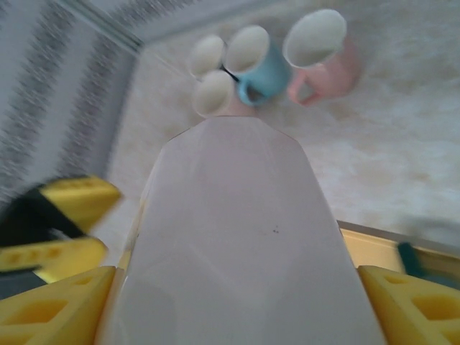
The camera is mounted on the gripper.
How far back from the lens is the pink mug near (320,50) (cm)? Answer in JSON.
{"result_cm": 41}
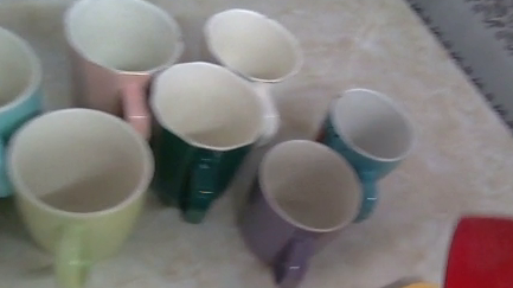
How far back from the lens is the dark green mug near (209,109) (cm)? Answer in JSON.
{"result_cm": 37}
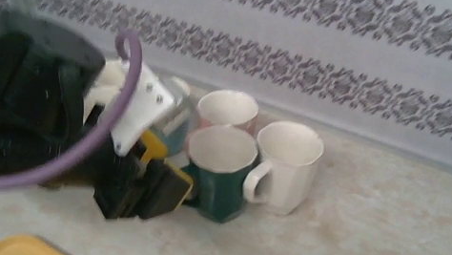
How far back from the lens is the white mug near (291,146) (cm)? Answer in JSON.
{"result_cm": 50}
